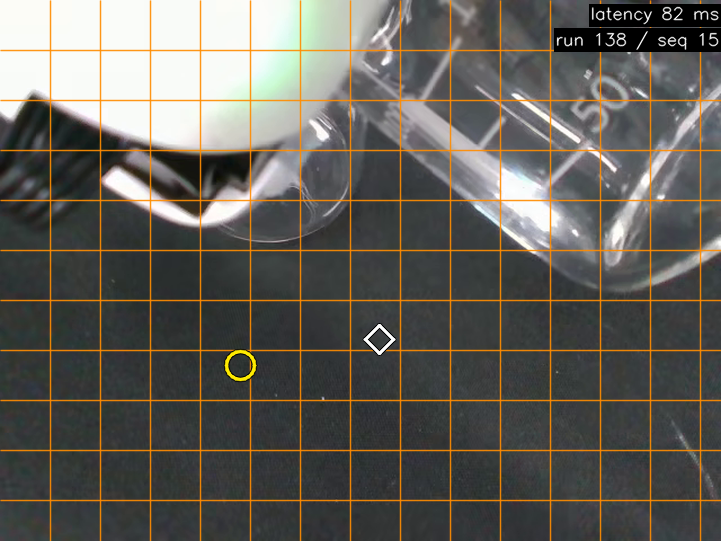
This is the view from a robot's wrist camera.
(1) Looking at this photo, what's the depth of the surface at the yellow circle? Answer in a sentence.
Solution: The z-distance from the camera to the surface at the yellow circle is 21.2 cm.
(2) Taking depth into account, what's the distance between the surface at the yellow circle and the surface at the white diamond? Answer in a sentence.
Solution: The surface at the yellow circle and the surface at the white diamond are 4.4 cm apart.
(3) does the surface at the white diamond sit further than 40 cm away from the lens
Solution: no
